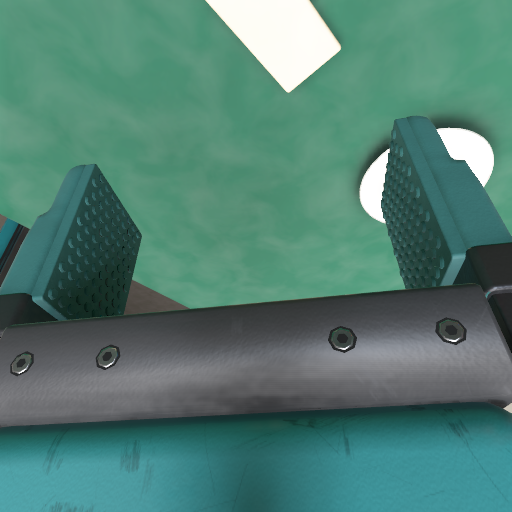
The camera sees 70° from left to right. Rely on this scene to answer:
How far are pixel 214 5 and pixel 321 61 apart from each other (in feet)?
0.27

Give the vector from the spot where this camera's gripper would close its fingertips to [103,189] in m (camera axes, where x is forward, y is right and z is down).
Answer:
(-0.007, -0.048, 0.003)

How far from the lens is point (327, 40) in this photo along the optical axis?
0.832ft

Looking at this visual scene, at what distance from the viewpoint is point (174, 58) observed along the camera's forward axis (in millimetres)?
267

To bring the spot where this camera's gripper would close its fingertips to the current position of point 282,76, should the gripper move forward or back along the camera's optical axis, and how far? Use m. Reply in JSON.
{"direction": "forward", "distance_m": 0.145}

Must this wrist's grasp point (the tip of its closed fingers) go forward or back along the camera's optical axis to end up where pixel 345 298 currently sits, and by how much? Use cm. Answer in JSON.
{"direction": "back", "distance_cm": 6.2}

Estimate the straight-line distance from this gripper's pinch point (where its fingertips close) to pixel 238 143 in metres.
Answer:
0.21

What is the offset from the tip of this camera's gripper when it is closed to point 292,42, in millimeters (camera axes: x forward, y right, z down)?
(125, 28, -125)

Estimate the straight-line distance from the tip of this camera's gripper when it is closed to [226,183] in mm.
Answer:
242

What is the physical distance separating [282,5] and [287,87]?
55 mm

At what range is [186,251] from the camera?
1.485ft

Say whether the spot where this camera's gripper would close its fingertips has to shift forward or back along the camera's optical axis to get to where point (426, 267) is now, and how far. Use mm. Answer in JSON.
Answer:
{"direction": "back", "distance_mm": 36}

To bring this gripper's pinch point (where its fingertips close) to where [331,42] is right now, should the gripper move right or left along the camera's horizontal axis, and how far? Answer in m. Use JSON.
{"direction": "right", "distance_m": 0.056}

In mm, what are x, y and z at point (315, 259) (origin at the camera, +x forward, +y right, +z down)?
(468, 77, 5)

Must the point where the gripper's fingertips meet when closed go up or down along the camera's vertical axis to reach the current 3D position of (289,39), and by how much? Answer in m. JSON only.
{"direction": "up", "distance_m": 0.126}

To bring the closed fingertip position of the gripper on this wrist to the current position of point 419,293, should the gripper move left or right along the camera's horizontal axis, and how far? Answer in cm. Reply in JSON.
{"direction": "right", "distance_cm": 3.2}

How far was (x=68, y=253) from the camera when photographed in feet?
0.33

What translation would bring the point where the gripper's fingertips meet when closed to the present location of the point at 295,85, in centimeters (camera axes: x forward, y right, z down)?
(15.0, 3.3, -10.6)

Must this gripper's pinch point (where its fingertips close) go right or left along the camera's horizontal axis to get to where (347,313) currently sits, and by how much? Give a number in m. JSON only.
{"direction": "right", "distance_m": 0.019}

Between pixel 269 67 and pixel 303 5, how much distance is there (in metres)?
0.04
